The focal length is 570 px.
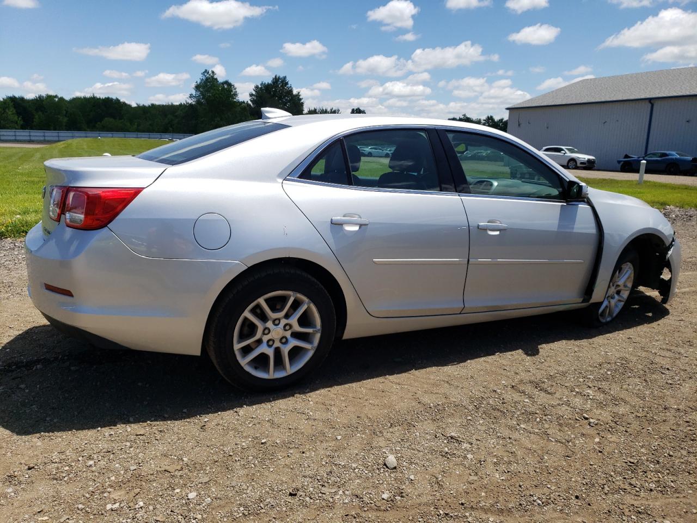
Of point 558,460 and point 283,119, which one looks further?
point 283,119

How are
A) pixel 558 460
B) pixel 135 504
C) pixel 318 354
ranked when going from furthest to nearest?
pixel 318 354 → pixel 558 460 → pixel 135 504

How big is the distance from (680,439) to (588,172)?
103 feet

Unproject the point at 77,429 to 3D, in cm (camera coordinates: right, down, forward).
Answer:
(-142, 88, 299)

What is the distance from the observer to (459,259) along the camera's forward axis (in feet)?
12.6

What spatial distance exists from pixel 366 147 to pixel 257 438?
1910 mm

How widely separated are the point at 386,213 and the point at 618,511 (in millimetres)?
1985

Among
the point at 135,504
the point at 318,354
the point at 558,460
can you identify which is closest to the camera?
the point at 135,504

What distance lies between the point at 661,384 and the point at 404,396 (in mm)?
1744

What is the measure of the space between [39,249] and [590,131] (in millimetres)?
48018

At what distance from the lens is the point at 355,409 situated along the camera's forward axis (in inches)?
131

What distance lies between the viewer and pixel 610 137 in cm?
4353

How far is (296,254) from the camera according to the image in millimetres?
3258

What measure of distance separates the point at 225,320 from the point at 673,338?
366cm

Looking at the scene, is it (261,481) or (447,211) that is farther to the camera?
(447,211)

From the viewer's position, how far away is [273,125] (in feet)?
12.4

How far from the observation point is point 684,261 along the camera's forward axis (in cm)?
739

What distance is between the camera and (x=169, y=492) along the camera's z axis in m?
2.51

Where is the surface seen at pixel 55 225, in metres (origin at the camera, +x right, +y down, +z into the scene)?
(-1.59, -0.19, 3.12)

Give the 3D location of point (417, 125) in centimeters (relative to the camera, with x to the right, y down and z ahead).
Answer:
(48, -95, 397)

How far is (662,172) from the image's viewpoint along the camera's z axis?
110 feet

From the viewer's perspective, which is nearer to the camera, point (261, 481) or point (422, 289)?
point (261, 481)

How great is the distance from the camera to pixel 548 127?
162ft
